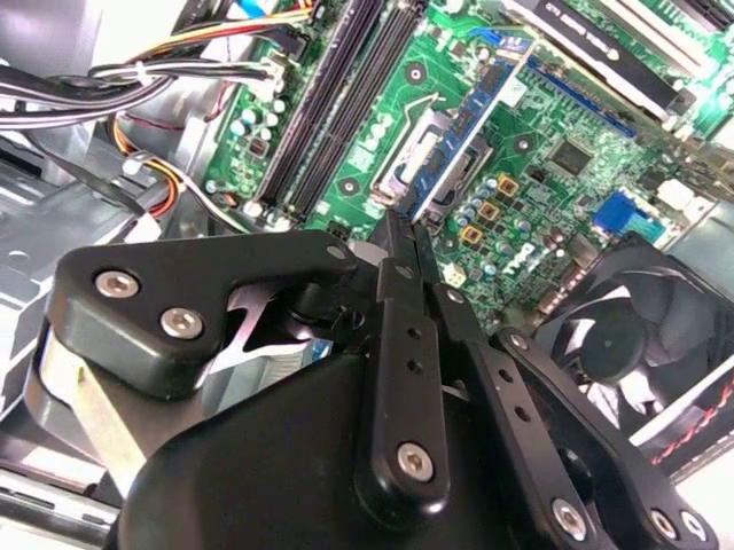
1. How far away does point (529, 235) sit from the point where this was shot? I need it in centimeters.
It's 29.4 cm away.
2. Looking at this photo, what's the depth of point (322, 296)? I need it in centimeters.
That's 11.2 cm.
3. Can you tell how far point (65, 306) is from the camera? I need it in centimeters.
Its depth is about 7.0 cm.
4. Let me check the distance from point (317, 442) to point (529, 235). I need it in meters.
That's roughly 0.256 m.
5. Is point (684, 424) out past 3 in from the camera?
Yes
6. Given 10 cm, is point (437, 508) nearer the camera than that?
Yes
